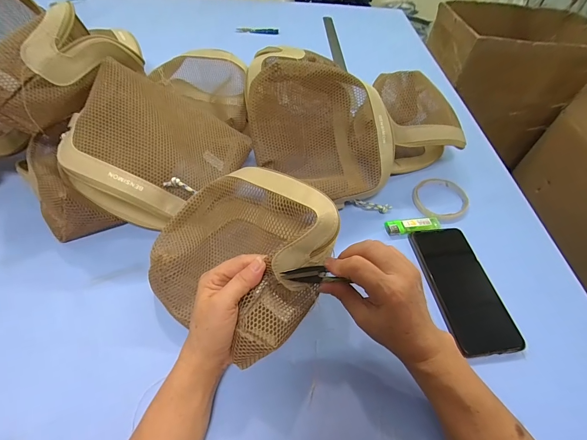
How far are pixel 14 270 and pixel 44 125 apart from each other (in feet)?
0.599

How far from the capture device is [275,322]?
0.914 ft

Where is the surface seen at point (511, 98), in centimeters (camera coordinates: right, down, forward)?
(87.7, -49.1, 123.5)

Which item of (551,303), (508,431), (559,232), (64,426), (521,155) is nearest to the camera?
(508,431)

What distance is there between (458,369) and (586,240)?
1215 millimetres

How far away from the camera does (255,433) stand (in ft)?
0.946

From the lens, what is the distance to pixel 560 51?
1.039 metres

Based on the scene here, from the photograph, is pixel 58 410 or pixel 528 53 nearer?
pixel 58 410

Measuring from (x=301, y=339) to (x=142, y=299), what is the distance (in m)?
0.191

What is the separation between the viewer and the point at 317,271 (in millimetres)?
301

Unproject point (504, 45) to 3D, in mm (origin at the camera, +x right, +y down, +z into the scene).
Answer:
(740, -613, 1078)

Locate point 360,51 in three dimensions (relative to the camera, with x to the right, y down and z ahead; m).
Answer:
(0.199, -0.505, 0.917)

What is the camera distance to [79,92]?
0.391 metres

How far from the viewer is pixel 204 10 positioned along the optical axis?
3.051ft

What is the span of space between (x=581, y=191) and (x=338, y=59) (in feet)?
3.247

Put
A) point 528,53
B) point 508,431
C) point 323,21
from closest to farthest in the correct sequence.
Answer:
point 508,431 < point 323,21 < point 528,53

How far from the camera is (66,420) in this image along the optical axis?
28.6cm

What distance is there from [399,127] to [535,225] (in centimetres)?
26.5

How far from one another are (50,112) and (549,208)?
1.573 meters

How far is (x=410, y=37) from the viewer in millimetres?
878

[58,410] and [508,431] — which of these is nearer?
[508,431]

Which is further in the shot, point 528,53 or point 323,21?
point 528,53

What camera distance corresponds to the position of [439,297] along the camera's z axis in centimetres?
37.5
